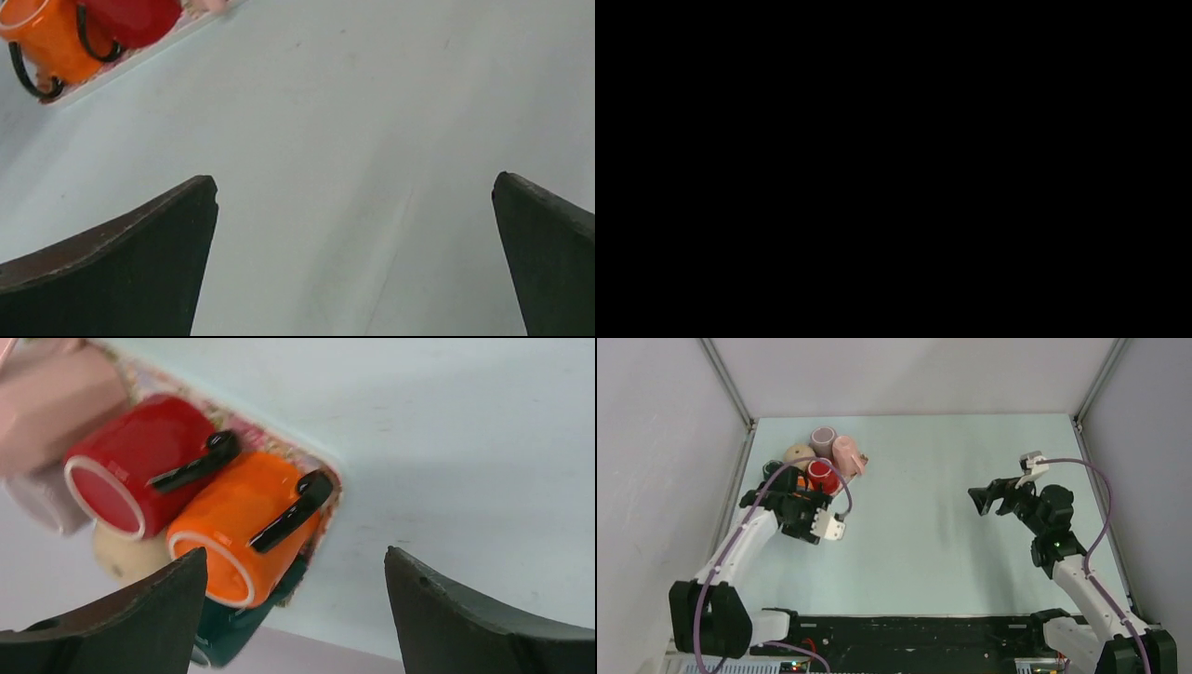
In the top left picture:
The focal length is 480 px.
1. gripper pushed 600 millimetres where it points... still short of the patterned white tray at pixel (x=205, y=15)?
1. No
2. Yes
1
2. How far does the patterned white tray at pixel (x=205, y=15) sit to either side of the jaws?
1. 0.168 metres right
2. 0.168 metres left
2
